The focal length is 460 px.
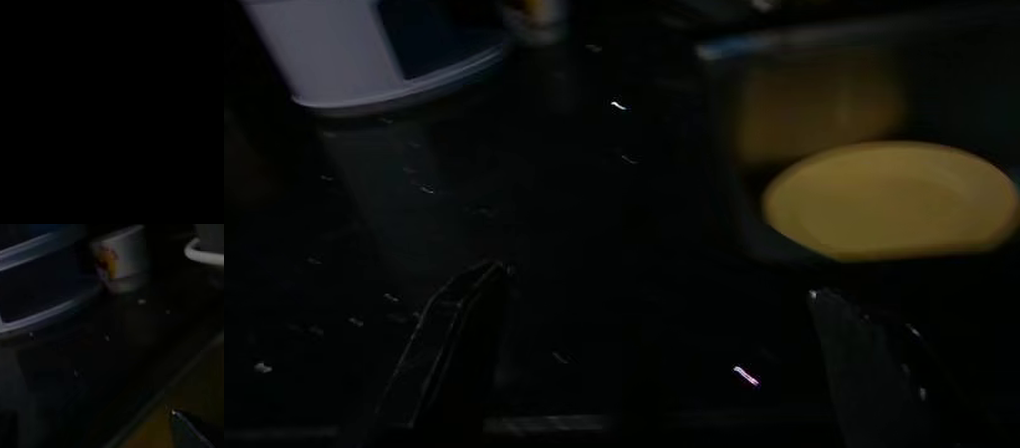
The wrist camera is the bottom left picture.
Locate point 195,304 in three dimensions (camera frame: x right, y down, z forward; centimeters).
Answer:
(9.3, -3.5, 53.3)

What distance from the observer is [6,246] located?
608mm

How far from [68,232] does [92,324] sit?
0.138m

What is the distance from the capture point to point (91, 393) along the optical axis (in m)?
0.401

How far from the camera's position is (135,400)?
0.411 meters

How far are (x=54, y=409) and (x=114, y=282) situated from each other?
319 mm

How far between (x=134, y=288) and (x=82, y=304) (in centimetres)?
7.8

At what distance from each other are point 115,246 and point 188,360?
0.244 m

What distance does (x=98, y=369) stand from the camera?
1.460 ft

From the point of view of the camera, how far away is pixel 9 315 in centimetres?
62.5

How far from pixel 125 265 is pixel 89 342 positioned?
17.8 cm

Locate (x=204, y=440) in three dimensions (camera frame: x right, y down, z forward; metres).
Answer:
(0.019, 0.022, 0.096)

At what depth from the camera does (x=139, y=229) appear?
0.645 m

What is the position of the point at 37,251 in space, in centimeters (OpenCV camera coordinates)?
(-9.9, -11.3, 60.9)

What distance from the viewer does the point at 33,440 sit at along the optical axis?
13.80 inches

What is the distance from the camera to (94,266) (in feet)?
2.214

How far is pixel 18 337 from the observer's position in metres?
0.624

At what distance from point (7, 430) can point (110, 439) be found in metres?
0.271
